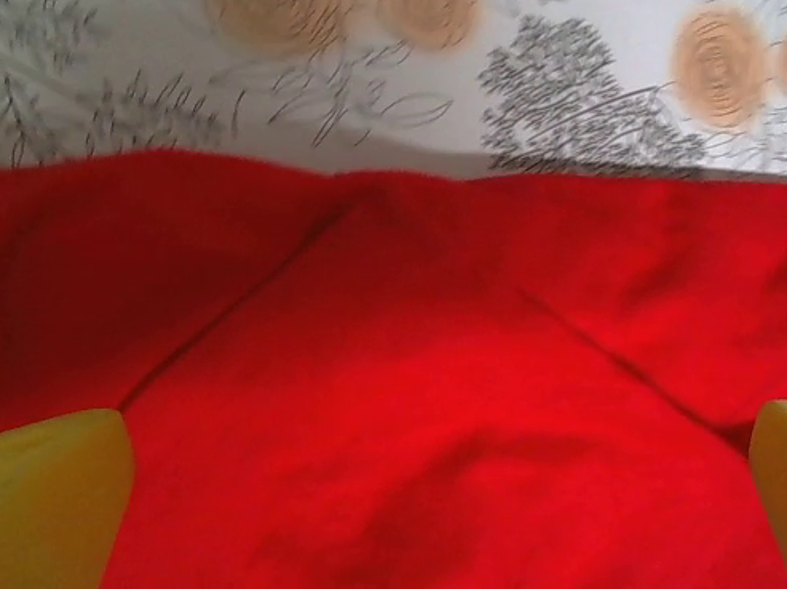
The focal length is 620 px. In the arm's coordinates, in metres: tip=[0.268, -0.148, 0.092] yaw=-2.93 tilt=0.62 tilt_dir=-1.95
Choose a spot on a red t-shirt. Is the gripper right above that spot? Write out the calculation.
Red t-shirt: at (441, 414)
Where the gripper would land: (353, 366)
Error right in the image ≈ 0.023 m
Error up in the image ≈ -0.014 m
Image right, in the arm's axes = (cos(yaw), sin(yaw)) = (cos(-2.93), sin(-2.93)) = (-0.978, -0.210)
Image up, in the arm's axes = (-sin(yaw), cos(yaw)) = (0.210, -0.978)
Move = error right × image right + error up × image up = 0.023 × (-0.978, -0.210) + (-0.014) × (0.210, -0.978) = (-0.025, 0.009) m
Goal = tip + move = (0.268, -0.148) + (-0.025, 0.009) = (0.243, -0.139) m
Distance to move = √((-0.025)² + 0.009²) = 0.027 m
Lined up (within 0.02 m)? 0.027 ≥ 0.02, so no
